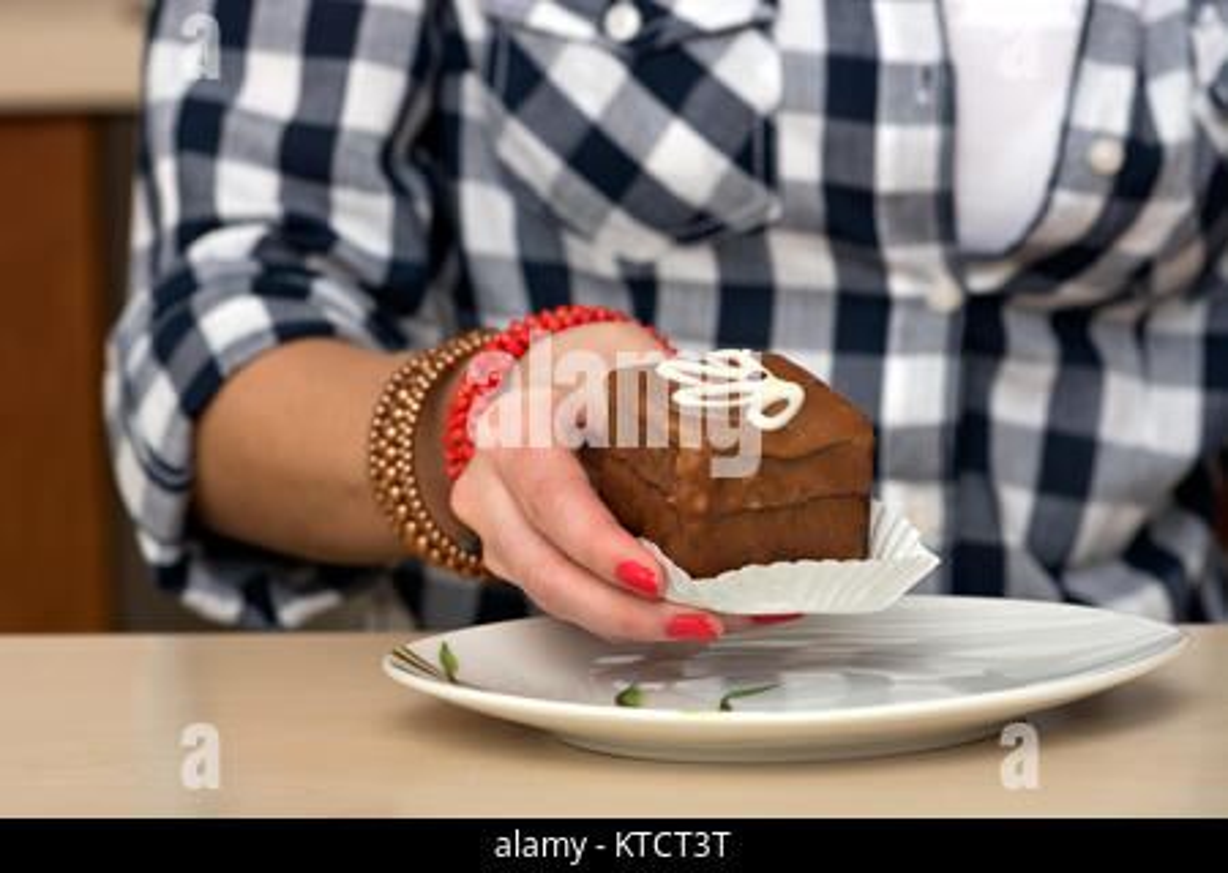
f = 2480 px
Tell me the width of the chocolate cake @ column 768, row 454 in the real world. 0.057 metres
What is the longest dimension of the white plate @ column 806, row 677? 0.202 metres
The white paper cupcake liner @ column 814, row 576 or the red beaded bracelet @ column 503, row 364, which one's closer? The white paper cupcake liner
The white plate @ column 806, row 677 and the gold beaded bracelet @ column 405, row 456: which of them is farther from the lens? The gold beaded bracelet
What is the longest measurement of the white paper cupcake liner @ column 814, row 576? 0.067 metres
